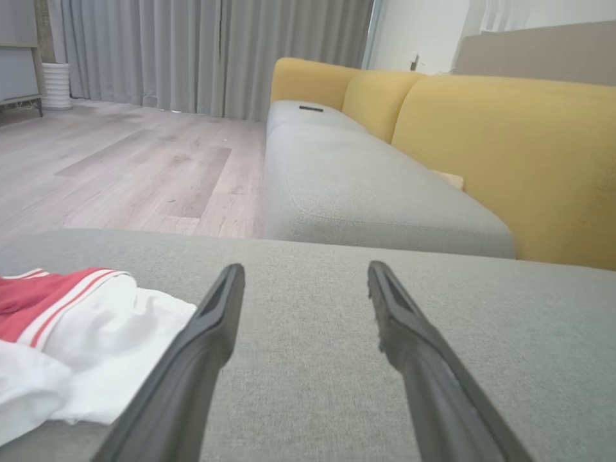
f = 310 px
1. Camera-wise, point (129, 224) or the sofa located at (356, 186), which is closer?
The sofa located at (356, 186)
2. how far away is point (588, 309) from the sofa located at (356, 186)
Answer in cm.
About 47.6 cm
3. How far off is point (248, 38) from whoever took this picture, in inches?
About 128.9 in
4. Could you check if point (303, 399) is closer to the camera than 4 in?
No
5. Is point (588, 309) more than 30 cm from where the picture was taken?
Yes
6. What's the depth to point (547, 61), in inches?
About 44.7 in
